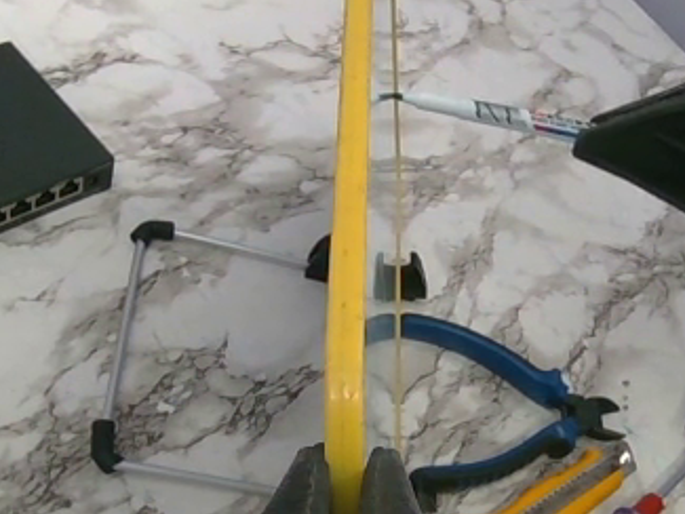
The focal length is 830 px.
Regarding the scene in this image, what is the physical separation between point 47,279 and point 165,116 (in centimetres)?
14.7

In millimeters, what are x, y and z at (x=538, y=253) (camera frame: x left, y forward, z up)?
(-137, 576, 2)

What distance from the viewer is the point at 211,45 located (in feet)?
1.967

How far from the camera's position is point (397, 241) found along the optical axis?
0.535 meters

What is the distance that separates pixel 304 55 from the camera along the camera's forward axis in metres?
0.624

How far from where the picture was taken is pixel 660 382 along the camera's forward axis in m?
0.537

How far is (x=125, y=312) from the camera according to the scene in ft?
1.444

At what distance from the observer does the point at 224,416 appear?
0.423m

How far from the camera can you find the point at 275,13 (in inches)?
25.35

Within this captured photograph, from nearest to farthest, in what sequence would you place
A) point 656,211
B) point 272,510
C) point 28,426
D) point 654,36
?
point 272,510 < point 28,426 < point 656,211 < point 654,36

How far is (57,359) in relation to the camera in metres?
0.416

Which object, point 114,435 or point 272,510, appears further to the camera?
point 114,435

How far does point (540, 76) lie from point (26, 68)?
1.345ft

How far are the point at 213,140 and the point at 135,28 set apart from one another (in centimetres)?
10.5

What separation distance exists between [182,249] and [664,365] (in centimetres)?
32.8

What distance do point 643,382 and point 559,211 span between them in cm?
14.4

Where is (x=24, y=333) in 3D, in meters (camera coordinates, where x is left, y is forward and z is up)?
(0.158, 0.419, -0.039)

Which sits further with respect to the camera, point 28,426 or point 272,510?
point 28,426

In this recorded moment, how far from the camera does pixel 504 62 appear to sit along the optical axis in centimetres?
70.6

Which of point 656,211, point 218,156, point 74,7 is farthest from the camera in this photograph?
point 656,211

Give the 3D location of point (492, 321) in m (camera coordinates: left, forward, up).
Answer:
(-0.096, 0.524, -0.042)

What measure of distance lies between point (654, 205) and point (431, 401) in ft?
0.973
